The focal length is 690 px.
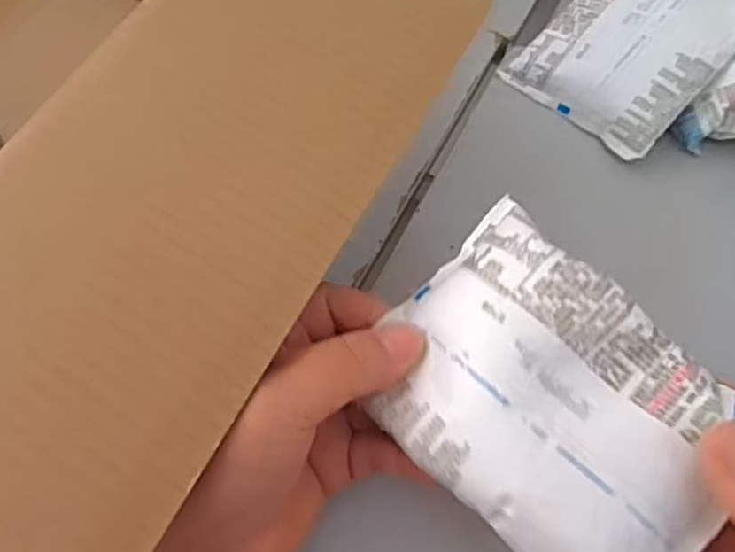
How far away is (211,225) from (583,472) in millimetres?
148

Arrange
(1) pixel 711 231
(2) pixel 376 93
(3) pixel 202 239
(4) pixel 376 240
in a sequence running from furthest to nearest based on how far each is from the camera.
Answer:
(1) pixel 711 231
(4) pixel 376 240
(2) pixel 376 93
(3) pixel 202 239

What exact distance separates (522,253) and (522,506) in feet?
0.276

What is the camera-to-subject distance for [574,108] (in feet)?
1.398

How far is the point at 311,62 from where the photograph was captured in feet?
0.952

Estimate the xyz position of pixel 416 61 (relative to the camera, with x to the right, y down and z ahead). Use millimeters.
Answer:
(20, -93, 302)

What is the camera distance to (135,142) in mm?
257

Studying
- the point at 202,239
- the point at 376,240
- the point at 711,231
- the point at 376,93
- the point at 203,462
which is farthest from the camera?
the point at 711,231

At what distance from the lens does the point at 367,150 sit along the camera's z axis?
0.903 feet

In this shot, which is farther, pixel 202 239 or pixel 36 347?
pixel 202 239

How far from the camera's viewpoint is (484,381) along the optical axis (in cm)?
24.4

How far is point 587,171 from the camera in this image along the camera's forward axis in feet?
1.401

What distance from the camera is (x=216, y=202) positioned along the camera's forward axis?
252 millimetres

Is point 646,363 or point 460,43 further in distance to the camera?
point 460,43

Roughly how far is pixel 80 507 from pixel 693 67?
14.97 inches

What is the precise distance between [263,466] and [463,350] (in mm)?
80

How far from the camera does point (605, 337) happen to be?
0.245 meters

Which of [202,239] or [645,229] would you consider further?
[645,229]

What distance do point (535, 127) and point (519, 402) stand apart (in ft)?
0.785

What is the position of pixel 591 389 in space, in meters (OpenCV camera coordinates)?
(0.071, 0.037, 0.243)

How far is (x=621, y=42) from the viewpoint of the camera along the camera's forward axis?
1.360 ft

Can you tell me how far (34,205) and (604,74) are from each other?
0.323m

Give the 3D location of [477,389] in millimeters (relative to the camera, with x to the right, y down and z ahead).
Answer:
(36, 38, 244)
